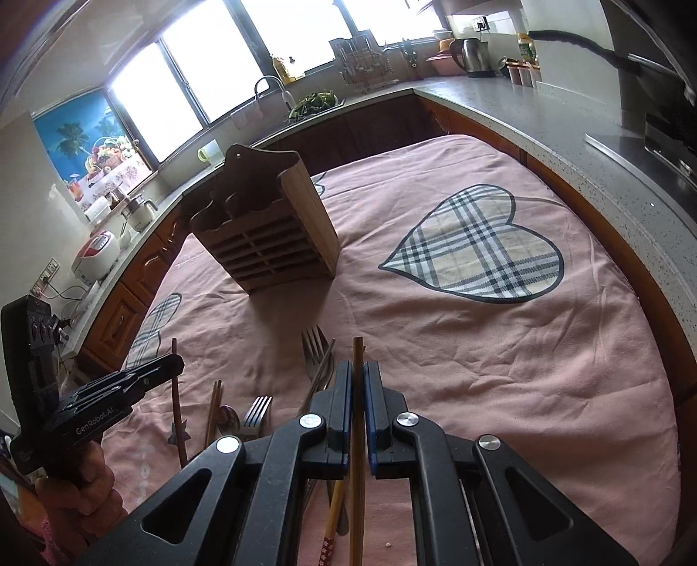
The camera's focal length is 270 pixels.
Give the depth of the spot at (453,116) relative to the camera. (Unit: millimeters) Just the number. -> 627
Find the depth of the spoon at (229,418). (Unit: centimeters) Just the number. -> 22.8
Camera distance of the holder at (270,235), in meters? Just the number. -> 0.280
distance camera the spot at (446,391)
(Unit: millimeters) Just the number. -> 183
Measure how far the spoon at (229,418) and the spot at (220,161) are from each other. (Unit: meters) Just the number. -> 1.705
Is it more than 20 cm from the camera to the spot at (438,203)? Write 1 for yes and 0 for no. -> 1
